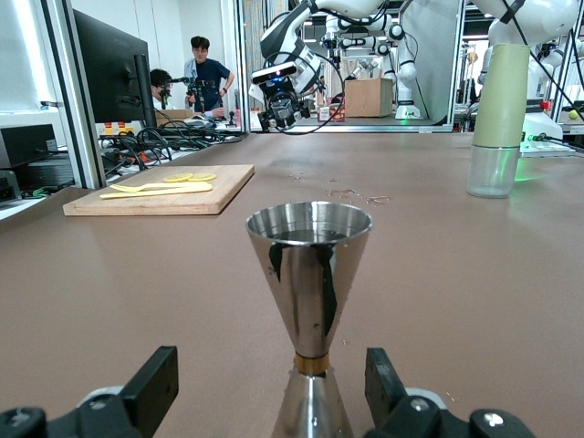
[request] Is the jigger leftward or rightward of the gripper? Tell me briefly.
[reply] Relative to the gripper, the jigger is on the right.
